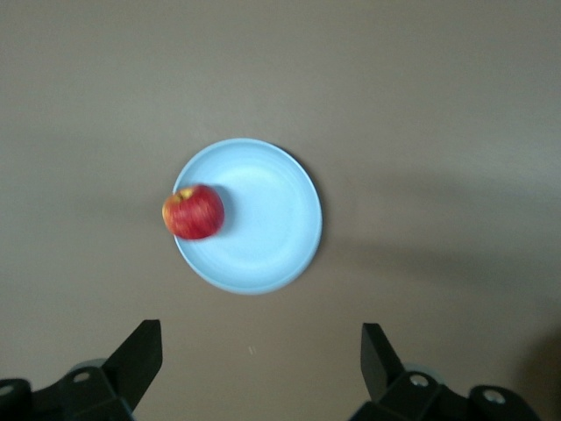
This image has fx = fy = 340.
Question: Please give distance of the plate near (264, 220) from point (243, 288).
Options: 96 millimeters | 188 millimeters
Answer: 96 millimeters

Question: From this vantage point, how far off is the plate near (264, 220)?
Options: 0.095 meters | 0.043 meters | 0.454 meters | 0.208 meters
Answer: 0.454 meters

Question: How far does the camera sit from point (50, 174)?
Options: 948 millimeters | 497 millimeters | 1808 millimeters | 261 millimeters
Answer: 497 millimeters

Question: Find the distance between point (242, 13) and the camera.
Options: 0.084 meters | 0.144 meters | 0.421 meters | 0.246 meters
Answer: 0.421 meters

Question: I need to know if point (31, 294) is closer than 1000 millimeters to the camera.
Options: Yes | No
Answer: Yes

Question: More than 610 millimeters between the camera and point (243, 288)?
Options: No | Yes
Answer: No

